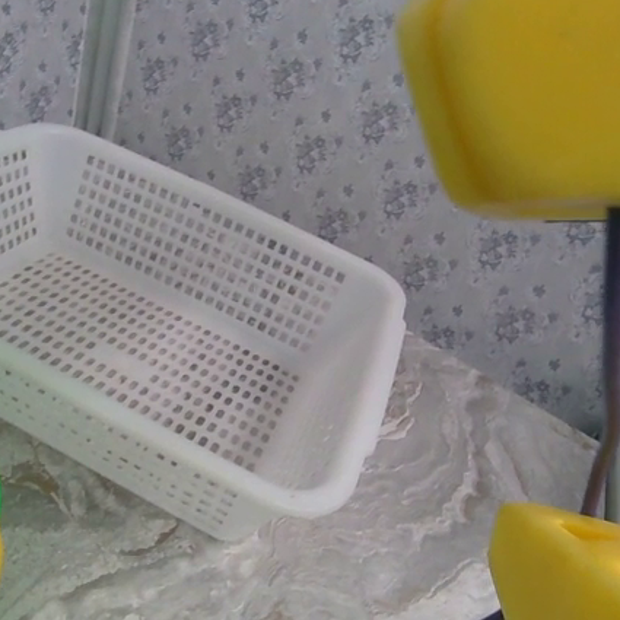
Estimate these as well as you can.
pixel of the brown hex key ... Brown hex key not found
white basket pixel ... 202,336
